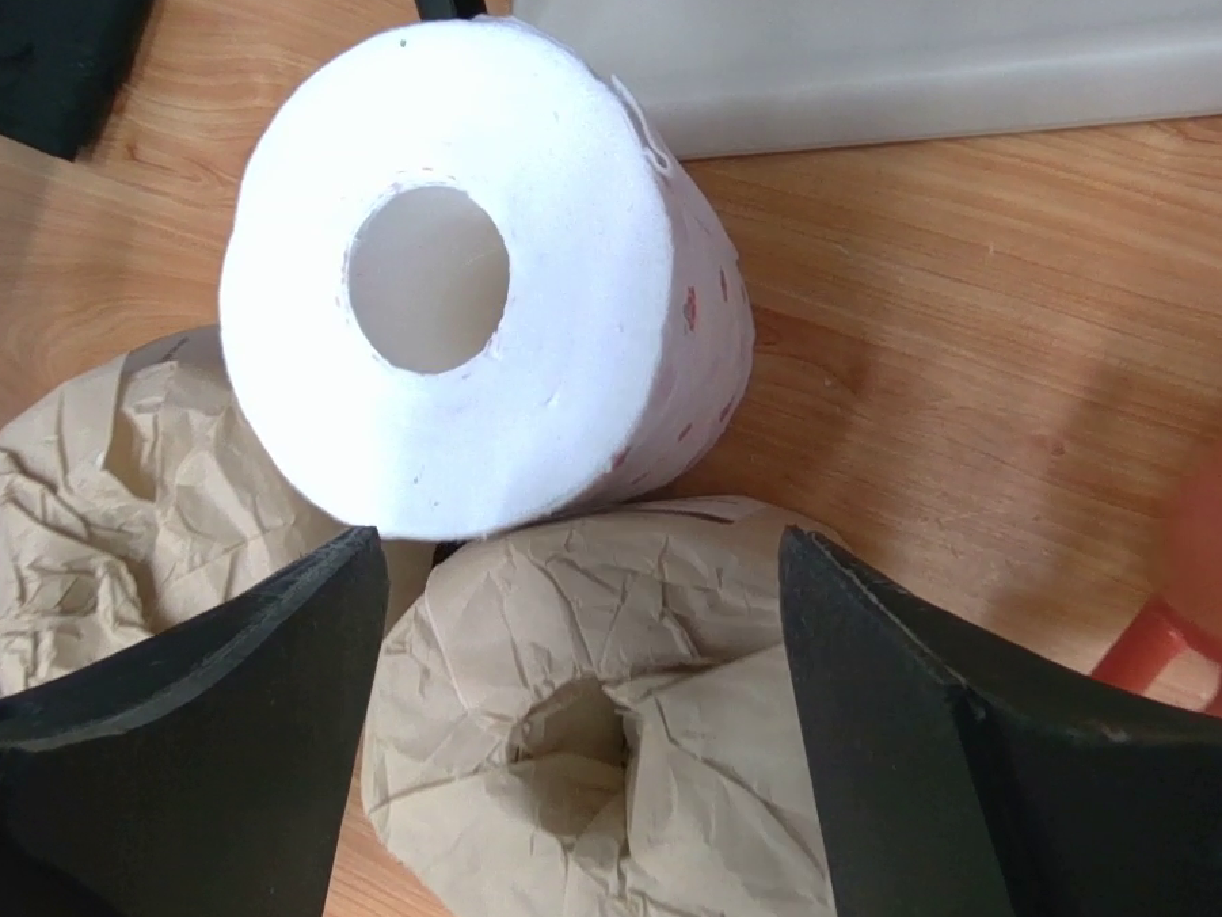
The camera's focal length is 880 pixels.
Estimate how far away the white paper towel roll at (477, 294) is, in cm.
18.4
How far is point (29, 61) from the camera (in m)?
0.340
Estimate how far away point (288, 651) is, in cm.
10.3
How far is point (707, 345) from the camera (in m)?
0.202
